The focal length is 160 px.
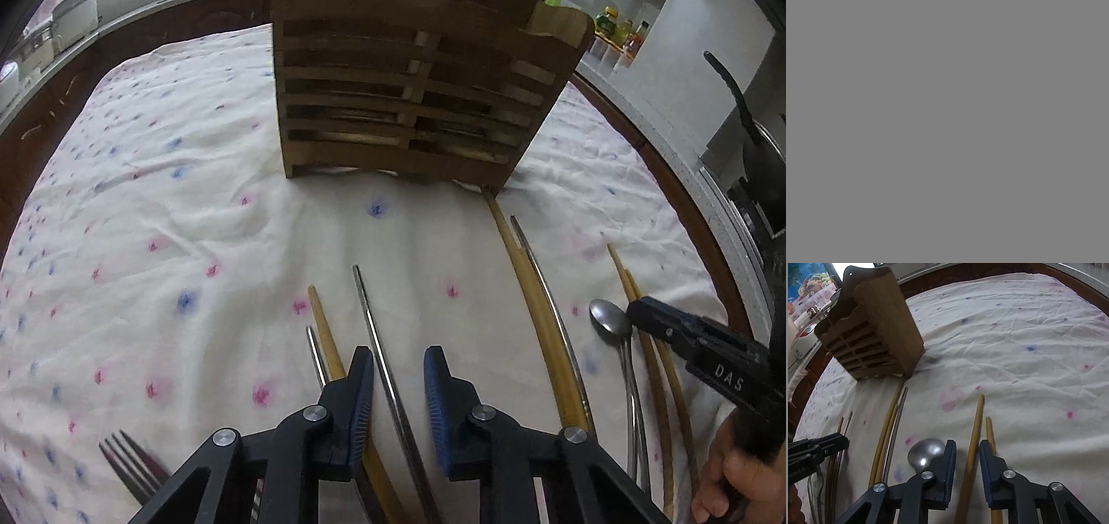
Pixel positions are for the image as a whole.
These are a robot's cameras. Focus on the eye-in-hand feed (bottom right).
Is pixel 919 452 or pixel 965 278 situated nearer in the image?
pixel 919 452

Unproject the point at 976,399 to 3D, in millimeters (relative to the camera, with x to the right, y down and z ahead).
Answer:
(27, 6, 152)

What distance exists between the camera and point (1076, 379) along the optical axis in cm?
12.2

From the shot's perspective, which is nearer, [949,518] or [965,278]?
[949,518]

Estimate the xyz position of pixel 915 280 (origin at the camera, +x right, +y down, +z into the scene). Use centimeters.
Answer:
(-27.3, -84.6, 95.5)

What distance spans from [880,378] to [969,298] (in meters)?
0.26

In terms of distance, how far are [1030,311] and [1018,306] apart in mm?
32

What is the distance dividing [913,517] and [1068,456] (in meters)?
0.11

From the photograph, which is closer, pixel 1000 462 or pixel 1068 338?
pixel 1000 462

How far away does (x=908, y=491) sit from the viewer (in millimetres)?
63

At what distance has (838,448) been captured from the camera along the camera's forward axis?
0.16m

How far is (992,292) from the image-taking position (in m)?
0.31

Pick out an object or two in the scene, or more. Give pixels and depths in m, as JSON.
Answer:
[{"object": "wooden chopstick", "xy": [975, 428], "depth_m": 0.133}, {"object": "spoon", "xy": [925, 454], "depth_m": 0.128}, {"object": "cloth-covered table", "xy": [1041, 356], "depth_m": 0.154}]

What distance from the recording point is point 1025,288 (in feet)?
0.94

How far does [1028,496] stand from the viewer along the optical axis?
0.06 m

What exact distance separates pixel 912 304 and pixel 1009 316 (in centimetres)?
30.3

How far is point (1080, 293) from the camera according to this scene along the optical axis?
0.27 meters

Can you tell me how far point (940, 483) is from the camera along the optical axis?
72 millimetres
